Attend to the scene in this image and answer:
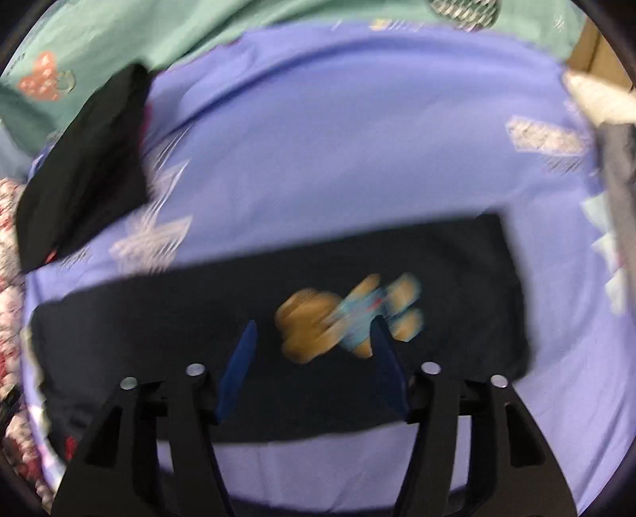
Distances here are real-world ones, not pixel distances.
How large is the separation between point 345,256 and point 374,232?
0.092 ft

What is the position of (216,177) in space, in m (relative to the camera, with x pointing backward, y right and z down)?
(-0.199, -0.089, -0.075)

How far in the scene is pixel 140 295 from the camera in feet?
0.600

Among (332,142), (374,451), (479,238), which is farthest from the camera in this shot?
(332,142)

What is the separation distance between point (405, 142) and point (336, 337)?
0.559 ft

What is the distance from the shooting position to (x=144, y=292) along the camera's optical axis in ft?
0.603

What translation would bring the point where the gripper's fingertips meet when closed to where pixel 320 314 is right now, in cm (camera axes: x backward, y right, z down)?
(-3.3, 0.3, 0.0)

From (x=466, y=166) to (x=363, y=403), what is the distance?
212 millimetres

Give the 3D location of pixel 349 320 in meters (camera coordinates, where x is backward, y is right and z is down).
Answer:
(-0.160, 0.023, 0.040)

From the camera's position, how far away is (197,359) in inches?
6.49

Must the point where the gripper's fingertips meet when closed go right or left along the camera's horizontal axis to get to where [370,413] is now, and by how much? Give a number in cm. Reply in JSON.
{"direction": "right", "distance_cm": 3.6}

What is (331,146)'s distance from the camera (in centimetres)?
19.2

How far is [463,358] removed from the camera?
14.0 centimetres

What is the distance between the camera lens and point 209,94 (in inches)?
8.47

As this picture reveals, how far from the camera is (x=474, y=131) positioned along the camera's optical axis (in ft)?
0.603

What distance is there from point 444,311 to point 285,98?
0.239 meters

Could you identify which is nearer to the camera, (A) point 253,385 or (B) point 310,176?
(A) point 253,385

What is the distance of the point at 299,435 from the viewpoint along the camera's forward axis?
139 mm

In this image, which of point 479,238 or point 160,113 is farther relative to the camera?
point 160,113

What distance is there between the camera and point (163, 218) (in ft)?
0.656

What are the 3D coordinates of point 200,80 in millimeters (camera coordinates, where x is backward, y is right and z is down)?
(-225, -146, -230)

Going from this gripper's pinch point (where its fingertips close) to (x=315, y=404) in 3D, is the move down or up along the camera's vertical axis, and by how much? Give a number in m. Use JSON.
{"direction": "down", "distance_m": 0.060}

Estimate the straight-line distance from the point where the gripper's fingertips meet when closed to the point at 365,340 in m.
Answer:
0.045

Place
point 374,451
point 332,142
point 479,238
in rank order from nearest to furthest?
point 374,451, point 479,238, point 332,142

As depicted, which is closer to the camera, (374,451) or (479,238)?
(374,451)

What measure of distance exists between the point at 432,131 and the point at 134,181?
0.288 m

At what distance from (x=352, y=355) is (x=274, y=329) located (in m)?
0.057
